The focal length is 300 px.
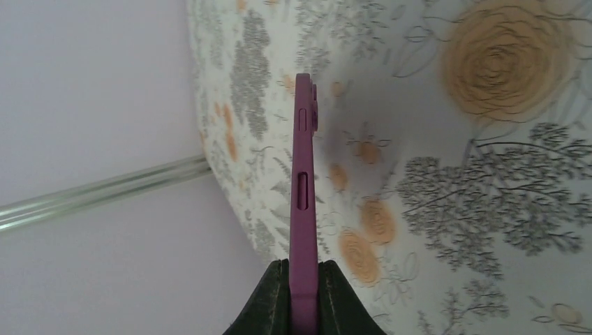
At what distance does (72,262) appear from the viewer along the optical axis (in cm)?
43.2

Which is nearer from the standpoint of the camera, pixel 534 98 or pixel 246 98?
pixel 534 98

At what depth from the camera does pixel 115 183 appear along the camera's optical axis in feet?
1.704

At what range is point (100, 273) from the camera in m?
0.426

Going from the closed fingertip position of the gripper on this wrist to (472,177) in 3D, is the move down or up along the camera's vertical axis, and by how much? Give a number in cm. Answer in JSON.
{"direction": "up", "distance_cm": 3.0}

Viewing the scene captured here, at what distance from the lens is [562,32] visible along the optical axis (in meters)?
0.085

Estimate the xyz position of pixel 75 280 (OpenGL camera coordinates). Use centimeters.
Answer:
(-30.9, -15.9, -41.5)

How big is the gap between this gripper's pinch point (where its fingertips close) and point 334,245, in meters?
0.139

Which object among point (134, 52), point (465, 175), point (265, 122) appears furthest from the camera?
point (134, 52)

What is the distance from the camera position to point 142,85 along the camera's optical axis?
44.1cm

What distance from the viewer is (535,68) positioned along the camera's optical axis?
0.093 metres

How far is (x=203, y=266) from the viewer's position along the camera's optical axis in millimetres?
456

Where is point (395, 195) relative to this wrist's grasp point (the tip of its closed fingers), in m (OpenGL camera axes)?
(0.050, 0.019, -0.065)

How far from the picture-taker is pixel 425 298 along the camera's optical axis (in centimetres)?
16.2

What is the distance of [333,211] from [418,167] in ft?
0.293

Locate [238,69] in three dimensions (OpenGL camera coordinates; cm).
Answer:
(-5.9, 9.7, -30.1)

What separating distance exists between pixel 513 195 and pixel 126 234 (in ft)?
1.686

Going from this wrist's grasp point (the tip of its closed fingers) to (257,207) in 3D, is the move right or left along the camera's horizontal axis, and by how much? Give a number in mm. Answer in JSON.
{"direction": "left", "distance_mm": 50}

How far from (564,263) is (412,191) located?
0.203 ft

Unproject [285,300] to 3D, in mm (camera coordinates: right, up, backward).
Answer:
(-3, -31, -69)

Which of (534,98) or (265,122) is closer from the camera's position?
(534,98)

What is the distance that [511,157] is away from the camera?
106 mm

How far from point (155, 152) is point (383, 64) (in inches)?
19.05

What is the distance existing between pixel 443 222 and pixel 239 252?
392 mm

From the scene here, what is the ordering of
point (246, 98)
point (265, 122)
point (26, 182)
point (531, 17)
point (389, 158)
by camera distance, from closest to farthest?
point (531, 17) → point (389, 158) → point (265, 122) → point (246, 98) → point (26, 182)

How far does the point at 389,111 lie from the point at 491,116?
0.158ft

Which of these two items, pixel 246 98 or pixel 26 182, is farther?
pixel 26 182
